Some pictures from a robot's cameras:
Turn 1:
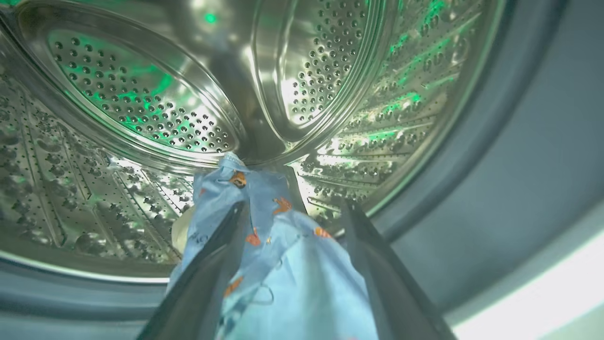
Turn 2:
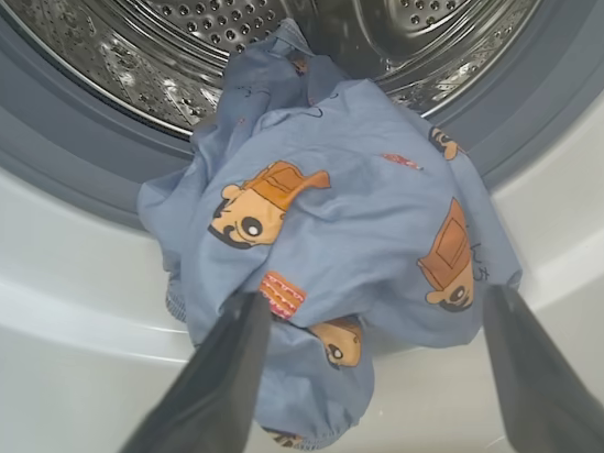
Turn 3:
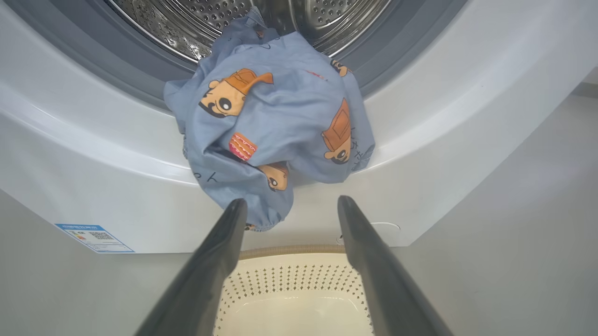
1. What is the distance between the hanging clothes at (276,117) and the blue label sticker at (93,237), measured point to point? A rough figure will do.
approx. 363 mm
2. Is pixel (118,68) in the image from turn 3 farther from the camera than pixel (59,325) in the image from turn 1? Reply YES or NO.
YES
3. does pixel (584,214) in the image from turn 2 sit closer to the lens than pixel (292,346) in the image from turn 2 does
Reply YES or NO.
NO
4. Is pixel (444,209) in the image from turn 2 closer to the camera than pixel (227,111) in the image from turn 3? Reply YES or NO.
NO
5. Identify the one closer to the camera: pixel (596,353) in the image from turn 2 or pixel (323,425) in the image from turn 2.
pixel (323,425) in the image from turn 2
